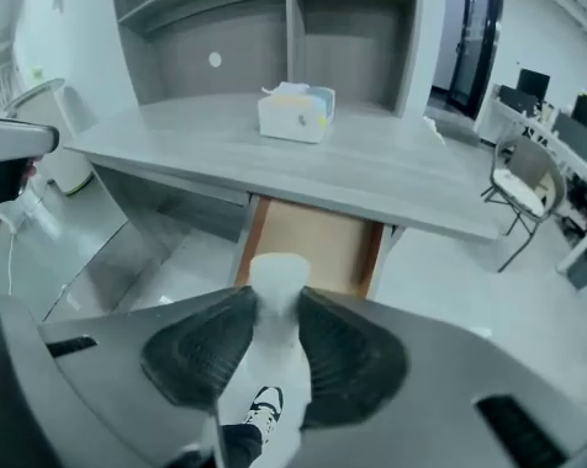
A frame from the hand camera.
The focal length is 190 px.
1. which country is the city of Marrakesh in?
Morocco
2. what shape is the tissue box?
Rectangular box
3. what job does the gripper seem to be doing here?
It seems to be opening or closing the desk drawer.
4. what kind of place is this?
Looks like an office
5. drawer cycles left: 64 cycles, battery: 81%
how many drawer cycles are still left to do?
There are 64 cycles left.
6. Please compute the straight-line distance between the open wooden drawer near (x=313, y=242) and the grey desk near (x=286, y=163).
14.0 cm.
